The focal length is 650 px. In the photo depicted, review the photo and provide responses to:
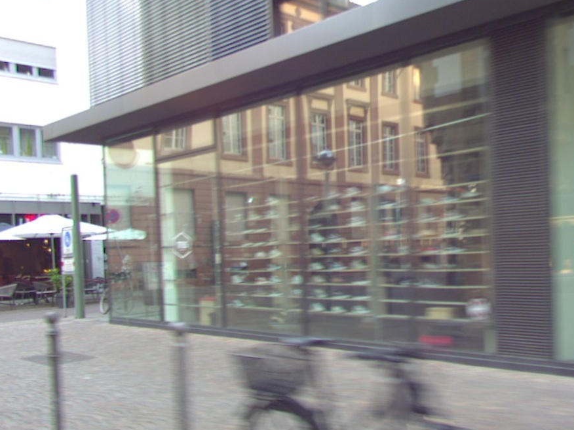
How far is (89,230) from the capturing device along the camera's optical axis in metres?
22.3

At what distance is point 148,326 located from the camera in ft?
42.5

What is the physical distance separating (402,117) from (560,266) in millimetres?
2662

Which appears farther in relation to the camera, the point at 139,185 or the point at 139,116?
the point at 139,185

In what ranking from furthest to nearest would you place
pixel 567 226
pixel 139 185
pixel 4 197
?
pixel 139 185 > pixel 4 197 > pixel 567 226

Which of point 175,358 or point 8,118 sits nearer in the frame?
point 175,358

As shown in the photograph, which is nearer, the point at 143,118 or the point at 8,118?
the point at 143,118

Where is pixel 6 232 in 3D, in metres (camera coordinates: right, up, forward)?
(-8.87, -0.60, 22.72)

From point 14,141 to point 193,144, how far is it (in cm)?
1446

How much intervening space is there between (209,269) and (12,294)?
1048cm

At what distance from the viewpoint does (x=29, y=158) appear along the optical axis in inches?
989

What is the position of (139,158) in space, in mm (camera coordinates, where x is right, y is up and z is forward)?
(-5752, 2168, 27566)

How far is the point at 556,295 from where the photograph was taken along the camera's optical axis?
6.49 metres

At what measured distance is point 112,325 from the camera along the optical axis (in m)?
14.0

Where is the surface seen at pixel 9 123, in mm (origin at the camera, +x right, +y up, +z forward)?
(-9379, 3012, 24507)

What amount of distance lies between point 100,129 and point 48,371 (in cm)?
571

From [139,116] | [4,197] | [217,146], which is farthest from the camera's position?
[4,197]

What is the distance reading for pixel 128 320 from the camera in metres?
13.6

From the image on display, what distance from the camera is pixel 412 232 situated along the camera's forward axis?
26.3 feet

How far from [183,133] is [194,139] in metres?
0.41

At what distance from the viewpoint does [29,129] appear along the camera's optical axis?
2499 centimetres

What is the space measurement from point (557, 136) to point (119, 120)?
8.37 metres

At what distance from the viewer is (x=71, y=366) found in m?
9.26
